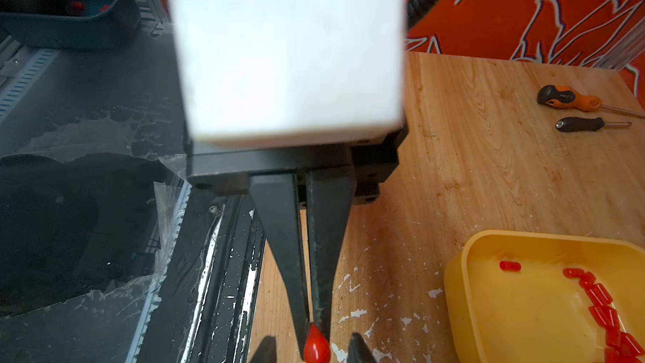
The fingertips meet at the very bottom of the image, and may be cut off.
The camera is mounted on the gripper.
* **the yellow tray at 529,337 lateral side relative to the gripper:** right
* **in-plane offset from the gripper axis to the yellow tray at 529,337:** right by 26.7 cm / down by 17.7 cm
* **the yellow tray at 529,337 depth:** 29.8 cm
